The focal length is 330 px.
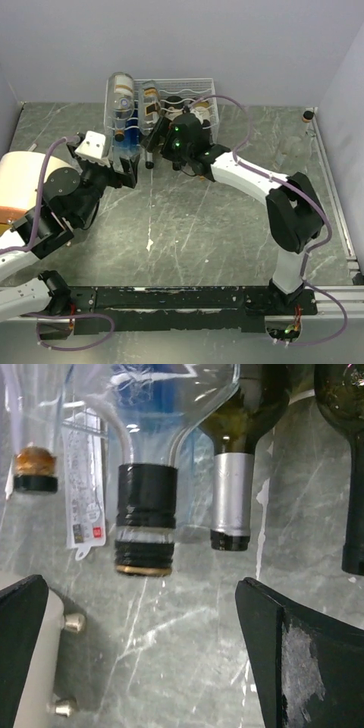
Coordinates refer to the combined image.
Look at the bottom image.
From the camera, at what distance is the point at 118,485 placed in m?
0.154

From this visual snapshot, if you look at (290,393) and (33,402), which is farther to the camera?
(290,393)

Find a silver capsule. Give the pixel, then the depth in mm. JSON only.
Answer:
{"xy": [231, 500], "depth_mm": 235}

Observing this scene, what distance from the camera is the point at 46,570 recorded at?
48.0cm

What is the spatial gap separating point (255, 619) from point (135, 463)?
8.3 centimetres

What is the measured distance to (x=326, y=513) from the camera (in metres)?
0.249

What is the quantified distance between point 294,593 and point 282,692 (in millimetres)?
172

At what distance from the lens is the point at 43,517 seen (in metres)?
0.483

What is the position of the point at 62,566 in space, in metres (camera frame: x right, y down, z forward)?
(-0.170, 0.029, 0.455)

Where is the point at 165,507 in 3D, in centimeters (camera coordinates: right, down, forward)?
(-0.8, -1.7, 14.8)

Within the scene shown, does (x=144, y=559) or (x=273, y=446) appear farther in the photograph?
(x=273, y=446)

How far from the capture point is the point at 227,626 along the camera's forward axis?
11.82 inches

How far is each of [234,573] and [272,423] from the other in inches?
4.97

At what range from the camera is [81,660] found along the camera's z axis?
0.433 metres

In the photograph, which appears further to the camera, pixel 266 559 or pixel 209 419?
pixel 266 559

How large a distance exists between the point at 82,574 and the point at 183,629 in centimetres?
17.0

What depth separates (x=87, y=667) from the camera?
1.395ft

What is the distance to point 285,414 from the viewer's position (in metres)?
0.265
